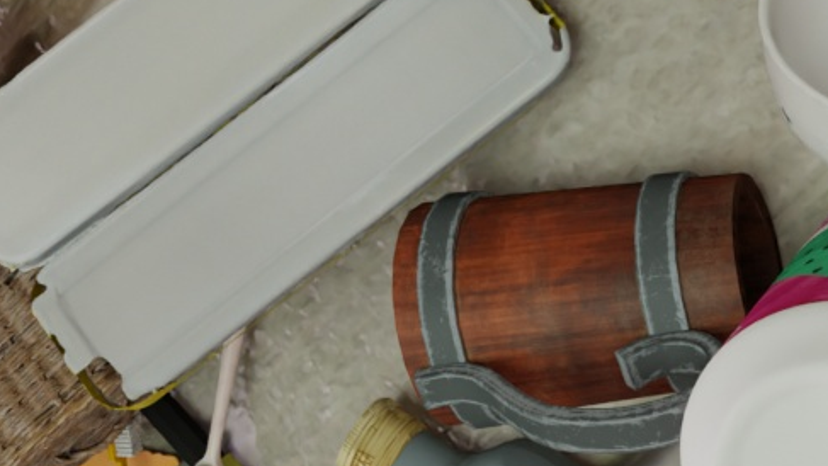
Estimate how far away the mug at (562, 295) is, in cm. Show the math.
Edge pixels: (393, 268), (781, 268)
True span ≈ 12.6 cm
Span in the image = 781 − 393 = 388 px
Focal length ≈ 1560 px
Depth = focal length × true span / span in the image = 1560 × 12.6 / 388 = 50.7 cm
